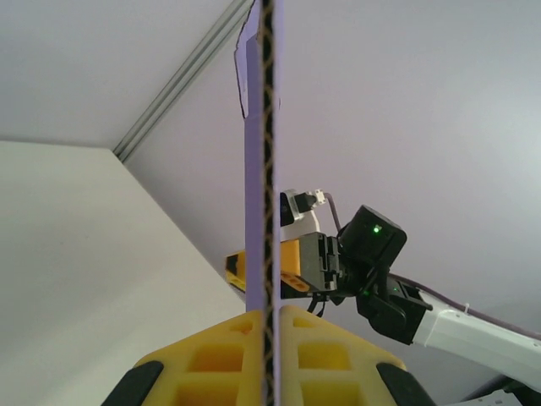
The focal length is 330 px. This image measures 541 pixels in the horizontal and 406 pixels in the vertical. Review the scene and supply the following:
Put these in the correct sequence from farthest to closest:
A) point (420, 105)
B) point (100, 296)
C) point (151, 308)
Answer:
point (420, 105), point (151, 308), point (100, 296)

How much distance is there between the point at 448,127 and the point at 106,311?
0.716 metres

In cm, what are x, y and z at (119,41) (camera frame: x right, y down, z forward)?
(-26.2, -28.5, 58.1)

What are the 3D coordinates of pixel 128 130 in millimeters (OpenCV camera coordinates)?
(-348, -182, 829)

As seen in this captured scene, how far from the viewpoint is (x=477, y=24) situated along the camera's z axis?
638 millimetres

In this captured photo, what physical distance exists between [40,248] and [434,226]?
0.740 m

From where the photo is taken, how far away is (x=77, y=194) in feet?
2.019

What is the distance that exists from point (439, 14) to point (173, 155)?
65.5 cm

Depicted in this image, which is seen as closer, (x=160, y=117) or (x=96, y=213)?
(x=96, y=213)

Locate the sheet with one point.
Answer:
(258, 211)

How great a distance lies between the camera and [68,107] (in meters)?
0.615

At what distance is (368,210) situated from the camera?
38.3 cm

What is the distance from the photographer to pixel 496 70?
0.643m

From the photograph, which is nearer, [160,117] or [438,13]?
[438,13]

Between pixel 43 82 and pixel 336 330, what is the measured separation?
24.87 inches

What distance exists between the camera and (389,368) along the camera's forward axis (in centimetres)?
6.2

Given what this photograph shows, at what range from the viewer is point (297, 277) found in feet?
1.052

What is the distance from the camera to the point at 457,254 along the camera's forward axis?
72.5cm
